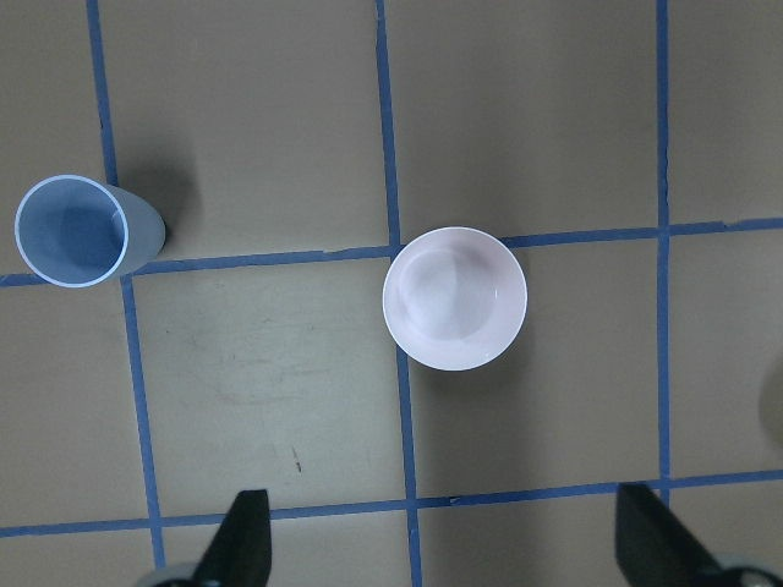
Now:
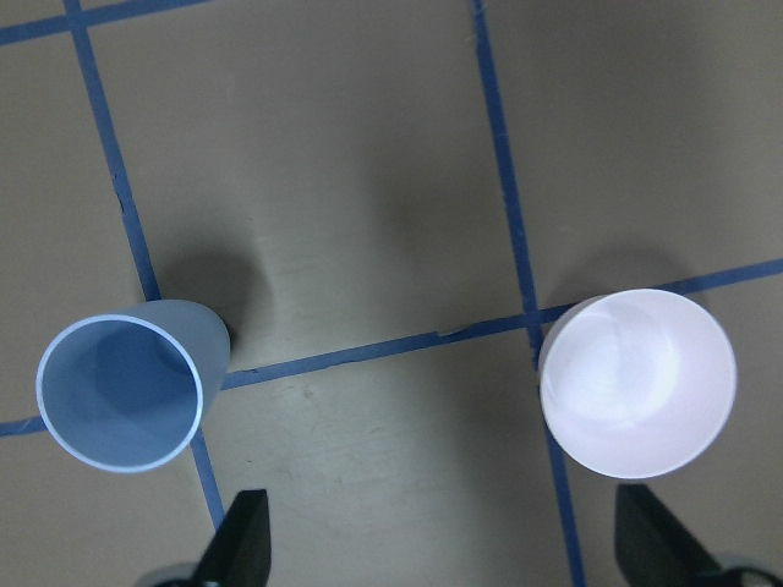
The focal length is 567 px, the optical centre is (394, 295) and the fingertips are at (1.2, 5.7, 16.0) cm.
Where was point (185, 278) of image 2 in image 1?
[139, 184]
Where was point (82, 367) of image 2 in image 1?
[51, 221]
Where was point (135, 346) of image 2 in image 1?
[92, 222]
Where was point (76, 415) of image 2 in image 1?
[40, 249]
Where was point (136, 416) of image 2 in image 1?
[82, 266]
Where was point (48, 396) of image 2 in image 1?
[22, 228]
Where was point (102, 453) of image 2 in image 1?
[52, 274]
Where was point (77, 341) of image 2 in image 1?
[51, 198]
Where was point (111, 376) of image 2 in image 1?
[71, 236]
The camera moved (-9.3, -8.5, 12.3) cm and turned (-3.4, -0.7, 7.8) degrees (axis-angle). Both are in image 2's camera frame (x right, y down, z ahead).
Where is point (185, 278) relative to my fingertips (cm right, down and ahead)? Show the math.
Same point in image 1: (139, 184)
Lens distortion: small
With the camera's turn undone = (139, 184) rotated by (3.4, 0.7, -7.8) degrees = (129, 185)
Parallax in y = 185 - 278 = -93 px
Pixels from centre = 185 - 295 = -110 px
Depth = (focal length × move down - pixels from centre × move ahead) / parallax = (567 × (-8.5) - (-110) × 12.3) / (-93) = (-4819.5 - (-1353)) / (-93) = -3466.5 / (-93) = 37.3 cm
Right of the camera = (x - centre x) × depth / focal length = (185 - 394) × 37.3 / 567 = -13.7 cm
Down from the camera = (y - centre y) × depth / focal length = (278 - 295) × 37.3 / 567 = -1.1 cm
From the fingertips = (right, down, depth) - fingertips = (-13.7, -1.1, 37.3) - (1.2, 5.7, 16.0) = (-14.9, -6.8, 21.3) cm
Would closing now pinch that exact spot? no
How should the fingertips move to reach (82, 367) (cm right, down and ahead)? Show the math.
Same point in image 1: (51, 221)
Lens distortion: small
With the camera's turn undone = (51, 221) rotated by (3.4, 0.7, -7.8) degrees = (49, 234)
Parallax in y = 234 - 367 = -133 px
Pixels from centre = 234 - 295 = -61 px
Depth = (focal length × move down - pixels from centre × move ahead) / parallax = (567 × (-8.5) - (-61) × 12.3) / (-133) = (-4819.5 - (-750.3)) / (-133) = -4069.2 / (-133) = 30.6 cm
Right of the camera = (x - centre x) × depth / focal length = (82 - 394) × 30.6 / 567 = -16.8 cm
Down from the camera = (y - centre y) × depth / focal length = (367 - 295) × 30.6 / 567 = 3.9 cm
From the fingertips = (right, down, depth) - fingertips = (-16.8, 3.9, 30.6) - (1.2, 5.7, 16.0) = (-18.0, -1.8, 14.6) cm
Would closing now pinch that exact spot? no
